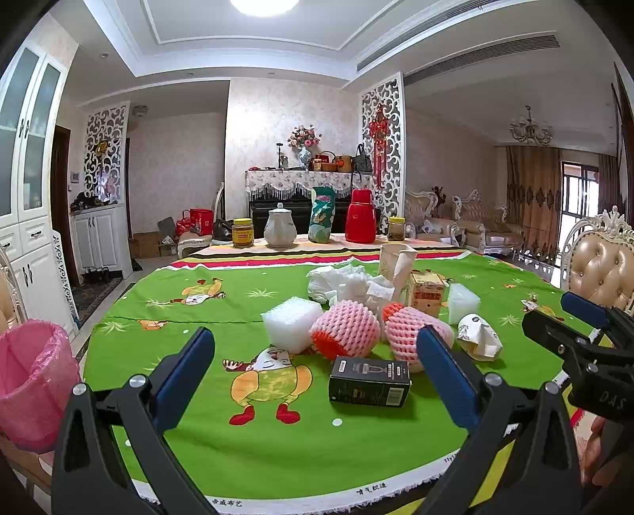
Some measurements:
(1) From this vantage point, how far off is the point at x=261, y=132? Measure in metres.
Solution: approx. 2.667 m
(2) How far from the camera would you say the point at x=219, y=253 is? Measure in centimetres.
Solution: approx. 84.3 cm
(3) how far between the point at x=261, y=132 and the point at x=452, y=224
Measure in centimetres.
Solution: approx. 298.5 cm
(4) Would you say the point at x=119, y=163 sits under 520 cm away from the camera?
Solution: yep
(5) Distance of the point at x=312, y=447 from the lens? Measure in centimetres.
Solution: approx. 18.0 cm
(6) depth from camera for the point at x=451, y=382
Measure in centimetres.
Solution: approx. 7.6 cm
